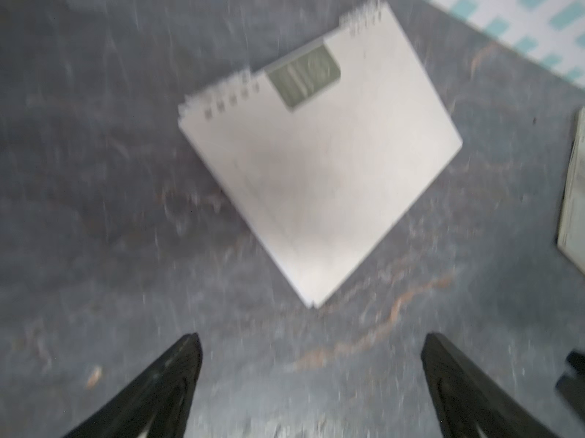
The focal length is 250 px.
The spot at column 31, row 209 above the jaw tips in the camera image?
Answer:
yep
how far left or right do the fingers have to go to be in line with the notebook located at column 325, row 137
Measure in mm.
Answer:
14 right
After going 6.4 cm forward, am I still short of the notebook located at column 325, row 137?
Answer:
yep
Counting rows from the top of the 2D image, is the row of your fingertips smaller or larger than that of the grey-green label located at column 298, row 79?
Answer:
larger
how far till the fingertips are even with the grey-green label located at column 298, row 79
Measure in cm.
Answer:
15.7
